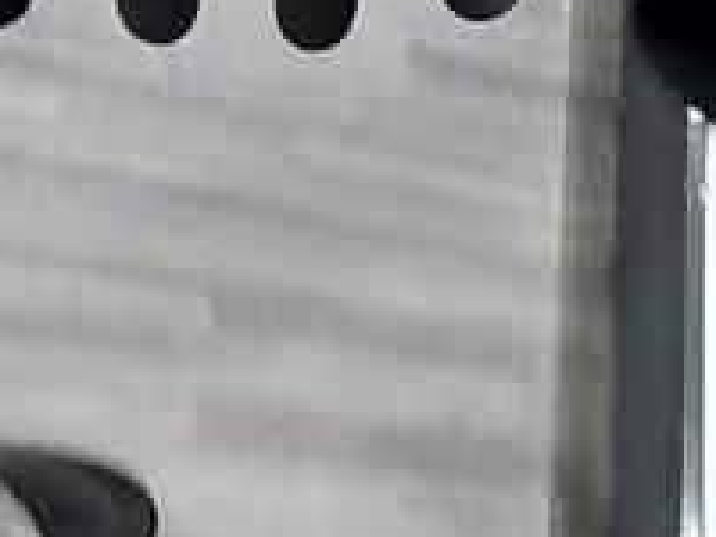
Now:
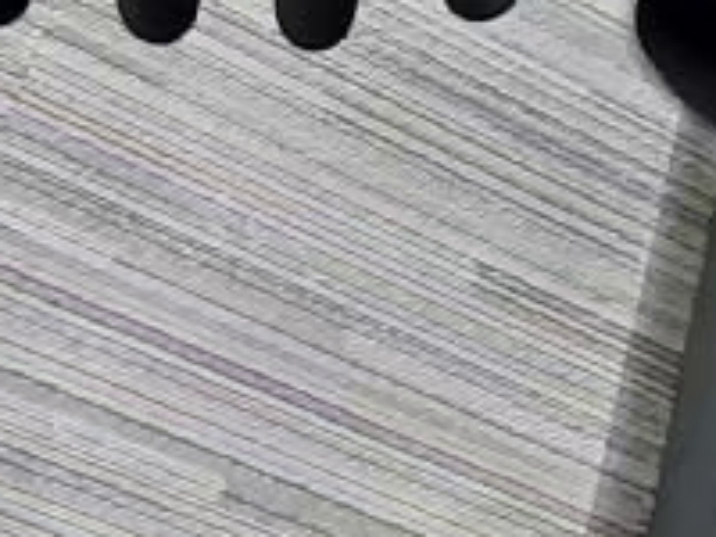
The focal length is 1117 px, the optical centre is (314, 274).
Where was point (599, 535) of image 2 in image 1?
[580, 298]
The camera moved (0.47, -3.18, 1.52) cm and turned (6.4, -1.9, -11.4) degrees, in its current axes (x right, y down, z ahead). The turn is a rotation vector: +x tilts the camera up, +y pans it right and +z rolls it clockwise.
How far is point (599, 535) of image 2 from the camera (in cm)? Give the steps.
In image 1: (580, 298)
Lens distortion: small
Corrected for the turn = (580, 298) rotated by (-6.4, 1.9, 11.4) degrees = (600, 481)
Disparity in y = 481 - 535 = -54 px
Pixels from centre = 481 - 274 = 207 px
Depth = (focal length * move down - pixels from centre * move ahead) / disparity = (1117 * (-3.18) - 207 * 1.52) / (-54) = (-3552.06 - 314.64) / (-54) = -3866.7 / (-54) = 71.6 cm
